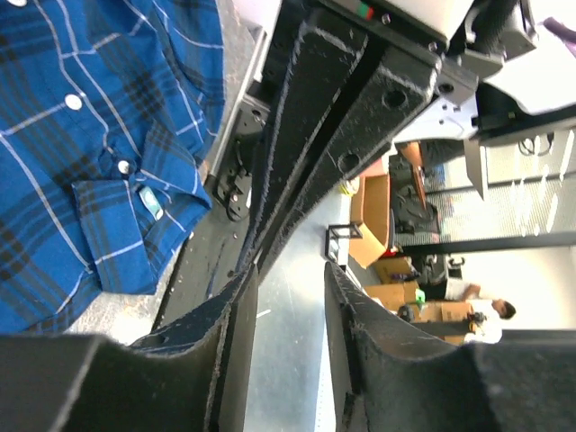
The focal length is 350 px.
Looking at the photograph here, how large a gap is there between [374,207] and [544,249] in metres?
3.614

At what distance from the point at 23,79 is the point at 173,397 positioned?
324 millimetres

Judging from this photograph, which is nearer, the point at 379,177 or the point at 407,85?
the point at 407,85

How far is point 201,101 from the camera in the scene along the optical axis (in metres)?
0.478

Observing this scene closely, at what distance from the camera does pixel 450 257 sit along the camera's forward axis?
412.7 cm

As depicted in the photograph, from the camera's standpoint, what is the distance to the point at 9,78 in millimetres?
267

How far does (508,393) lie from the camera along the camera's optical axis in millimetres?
30

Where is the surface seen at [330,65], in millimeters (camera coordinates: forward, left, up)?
(122, -13, 53)

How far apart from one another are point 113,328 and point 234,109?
37.2 cm

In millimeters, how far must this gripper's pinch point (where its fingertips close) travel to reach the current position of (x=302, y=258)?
581

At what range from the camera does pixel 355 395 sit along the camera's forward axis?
0.070m

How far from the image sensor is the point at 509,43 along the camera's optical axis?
0.728 ft

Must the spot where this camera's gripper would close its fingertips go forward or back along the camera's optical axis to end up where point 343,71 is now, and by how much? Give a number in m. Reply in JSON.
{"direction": "back", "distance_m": 0.027}

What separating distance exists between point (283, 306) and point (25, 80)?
0.490 m

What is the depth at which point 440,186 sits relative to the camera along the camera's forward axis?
4.419 metres

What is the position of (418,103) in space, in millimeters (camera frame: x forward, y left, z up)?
(123, -44, 40)

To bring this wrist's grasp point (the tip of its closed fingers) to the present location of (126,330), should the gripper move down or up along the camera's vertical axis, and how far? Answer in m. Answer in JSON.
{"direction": "down", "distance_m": 0.093}

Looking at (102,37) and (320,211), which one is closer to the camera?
(102,37)

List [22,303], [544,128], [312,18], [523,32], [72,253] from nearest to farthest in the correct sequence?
1. [312,18]
2. [523,32]
3. [22,303]
4. [72,253]
5. [544,128]

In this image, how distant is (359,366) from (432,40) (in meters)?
0.116

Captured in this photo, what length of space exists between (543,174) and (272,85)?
4.820m

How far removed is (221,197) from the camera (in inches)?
19.61

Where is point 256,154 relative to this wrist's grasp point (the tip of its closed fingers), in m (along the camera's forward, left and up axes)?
(0.055, 0.019, 0.055)

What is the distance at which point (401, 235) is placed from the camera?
4.134 m

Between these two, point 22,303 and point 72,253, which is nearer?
point 22,303

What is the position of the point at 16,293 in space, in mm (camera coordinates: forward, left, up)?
(248, 197, -54)

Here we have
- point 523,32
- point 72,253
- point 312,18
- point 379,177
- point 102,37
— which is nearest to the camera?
point 312,18
